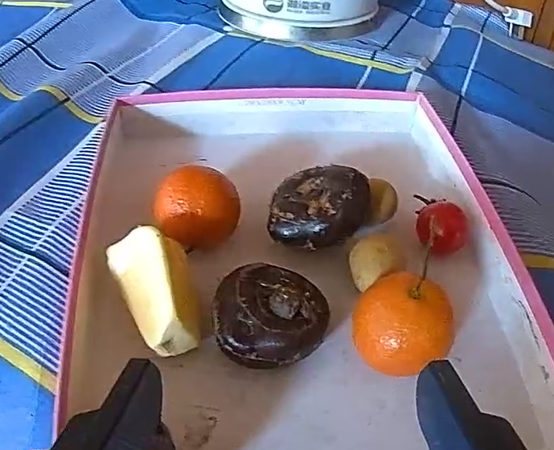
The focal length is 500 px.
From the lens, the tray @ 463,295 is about 0.22 m away.
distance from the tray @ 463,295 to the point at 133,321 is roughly 0.15 m
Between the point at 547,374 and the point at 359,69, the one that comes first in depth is the point at 547,374.
